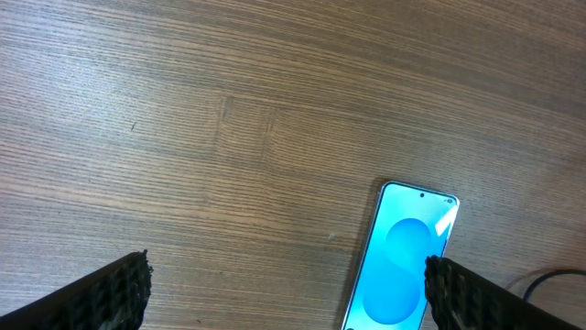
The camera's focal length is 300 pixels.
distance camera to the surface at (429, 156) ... 251 millimeters
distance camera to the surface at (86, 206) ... 215 millimeters
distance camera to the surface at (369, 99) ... 238 millimeters
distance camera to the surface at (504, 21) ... 249 millimeters
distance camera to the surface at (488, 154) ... 260 millimeters
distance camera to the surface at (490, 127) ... 257 millimeters
